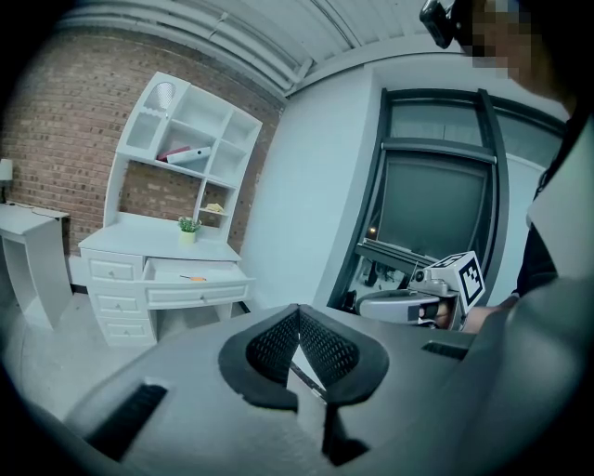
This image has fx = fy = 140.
Prompt: How far does point (402, 298) sit from point (212, 309)?
1. 3.3 metres
2. 6.6 metres
3. 12.8 metres
4. 1.7 metres
Response: 4.

Prompt: How much farther away does point (249, 251) sit than point (402, 298)?
1. 1.4 metres
2. 0.3 metres
3. 0.7 metres
Response: 1.

Prompt: Not the pixel distance, the real one: how far is point (277, 293) from point (217, 201)?
1. 1.1 metres
2. 2.1 metres
Response: 1.

